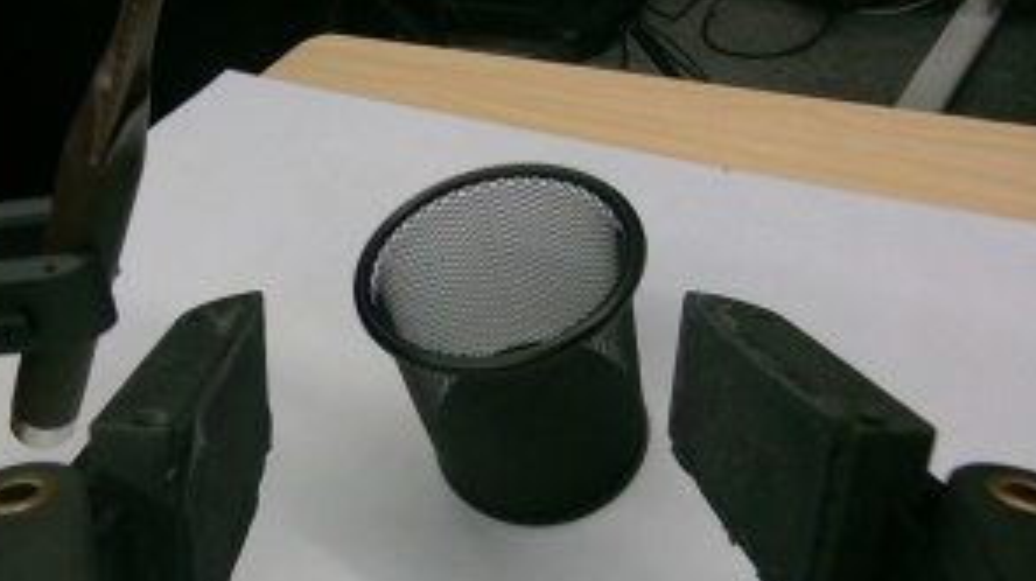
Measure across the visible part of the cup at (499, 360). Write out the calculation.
Actual span ≈ 12.4 cm
Endpoints: (496, 169), (503, 519)
Span in the image = √((503 - 496)² + (519 - 169)²) = 350 px
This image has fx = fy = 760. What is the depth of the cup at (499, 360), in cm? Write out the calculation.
Depth = focal length · actual span / span in the image = 760 · 12.4 / 350 = 26.9 cm
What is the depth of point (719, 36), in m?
1.571
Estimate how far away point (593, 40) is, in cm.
161.1
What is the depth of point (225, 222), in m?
0.459
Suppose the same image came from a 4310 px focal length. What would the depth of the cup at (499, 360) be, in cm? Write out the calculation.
Depth = focal length · actual span / span in the image = 4310 · 12.4 / 350 = 152.7 cm
